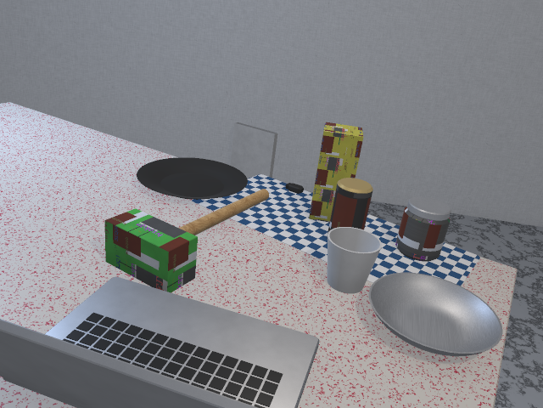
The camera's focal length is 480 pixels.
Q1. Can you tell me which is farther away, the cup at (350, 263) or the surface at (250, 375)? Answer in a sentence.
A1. Between the cup at (350, 263) and the surface at (250, 375), the one lying at greater depth is the cup at (350, 263).

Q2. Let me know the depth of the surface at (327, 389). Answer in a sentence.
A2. The distance between the lens and the surface at (327, 389) is 58.2 cm.

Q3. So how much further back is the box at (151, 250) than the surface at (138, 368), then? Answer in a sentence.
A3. Seen from the camera, the box at (151, 250) lies further off than the surface at (138, 368) by about 37.0 cm.

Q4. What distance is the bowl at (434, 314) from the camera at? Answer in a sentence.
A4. The bowl at (434, 314) lies at roughly 74.3 cm from the camera.

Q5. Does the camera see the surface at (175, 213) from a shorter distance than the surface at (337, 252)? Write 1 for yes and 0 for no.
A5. 0

